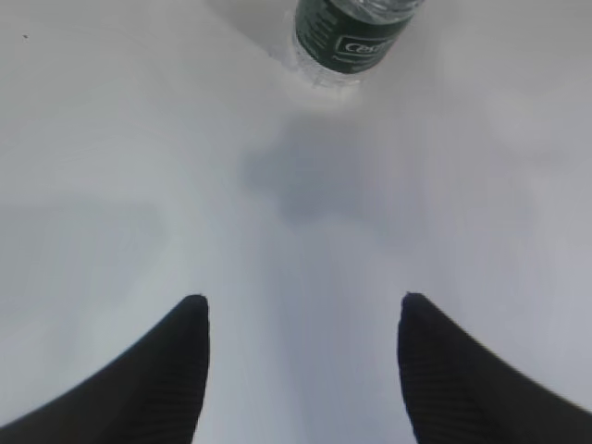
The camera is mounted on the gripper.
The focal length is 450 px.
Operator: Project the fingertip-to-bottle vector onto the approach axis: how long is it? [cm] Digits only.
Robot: 11.4
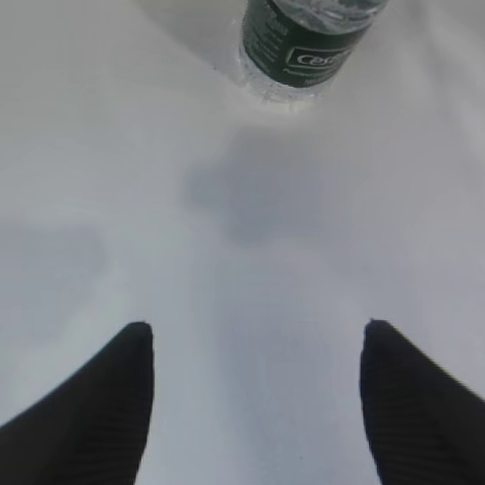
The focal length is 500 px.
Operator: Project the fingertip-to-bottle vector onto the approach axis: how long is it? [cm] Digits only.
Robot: 10.8
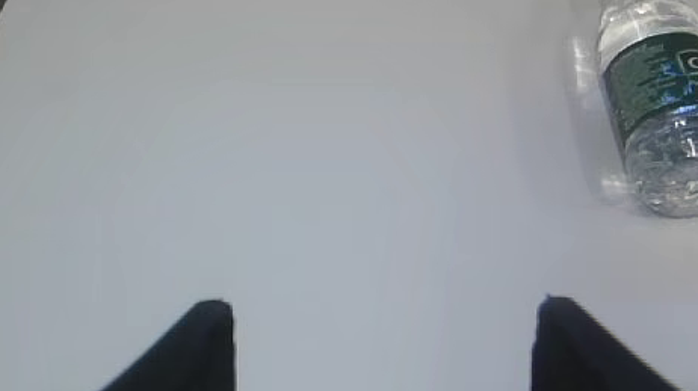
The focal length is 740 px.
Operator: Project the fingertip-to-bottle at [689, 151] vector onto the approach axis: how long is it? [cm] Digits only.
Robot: 23.6
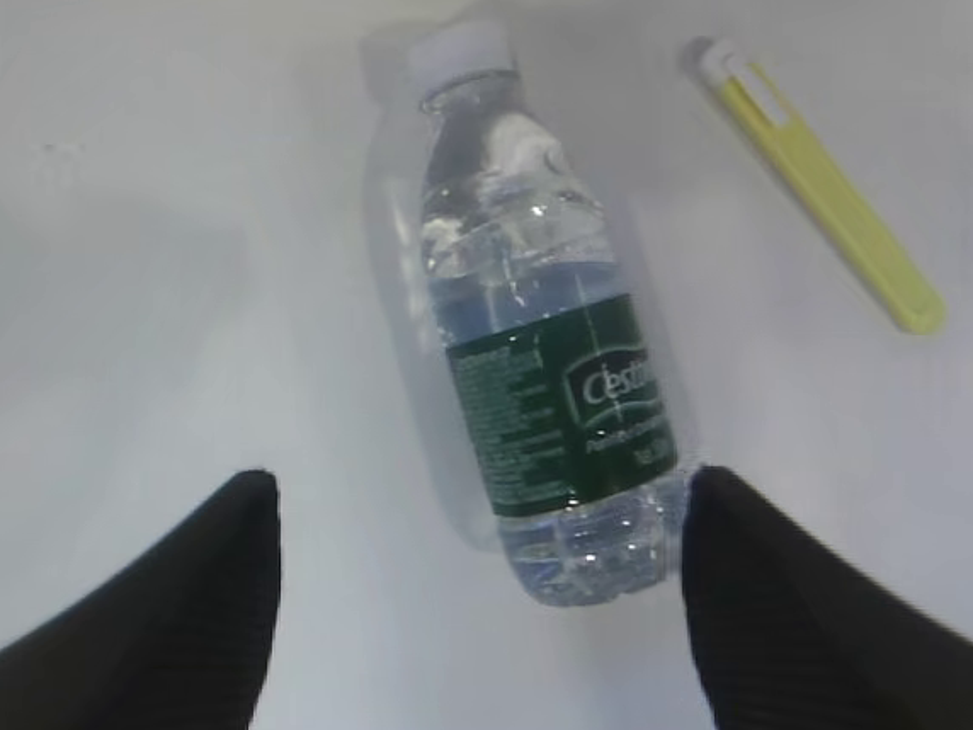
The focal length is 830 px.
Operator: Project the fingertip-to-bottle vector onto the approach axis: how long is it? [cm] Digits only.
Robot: 12.0
